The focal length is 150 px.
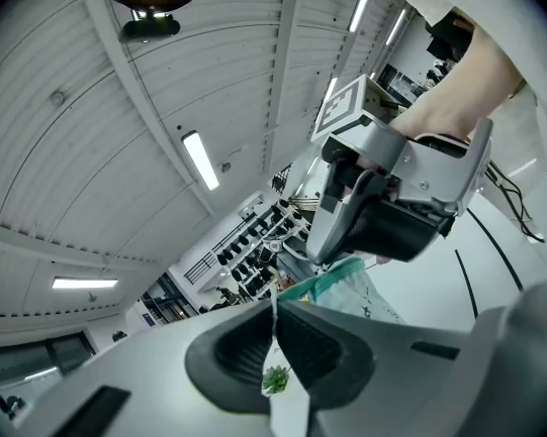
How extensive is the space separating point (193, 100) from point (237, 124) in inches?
35.26

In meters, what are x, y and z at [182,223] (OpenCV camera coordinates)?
(-1.924, 0.091, 2.942)

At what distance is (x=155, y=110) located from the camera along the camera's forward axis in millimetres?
1131

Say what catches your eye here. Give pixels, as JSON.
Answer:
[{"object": "pouch", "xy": [364, 296]}]

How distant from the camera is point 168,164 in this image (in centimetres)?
174.9

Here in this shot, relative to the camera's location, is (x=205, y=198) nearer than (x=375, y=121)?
No

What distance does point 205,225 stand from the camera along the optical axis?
3.524 meters

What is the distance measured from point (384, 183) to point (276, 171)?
4.338 meters

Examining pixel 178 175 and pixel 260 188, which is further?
pixel 260 188

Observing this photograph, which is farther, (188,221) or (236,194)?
(236,194)

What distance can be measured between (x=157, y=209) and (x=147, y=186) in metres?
0.546

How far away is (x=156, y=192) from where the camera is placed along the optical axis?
6.171 feet

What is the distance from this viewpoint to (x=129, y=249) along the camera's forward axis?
2.056 meters

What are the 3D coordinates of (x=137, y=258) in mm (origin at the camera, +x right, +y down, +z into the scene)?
(-2716, 770, 2357)

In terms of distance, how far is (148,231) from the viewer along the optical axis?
221.6 cm

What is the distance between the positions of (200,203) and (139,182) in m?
1.479

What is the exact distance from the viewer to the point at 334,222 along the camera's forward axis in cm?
13.0

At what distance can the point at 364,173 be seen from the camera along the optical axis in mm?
114
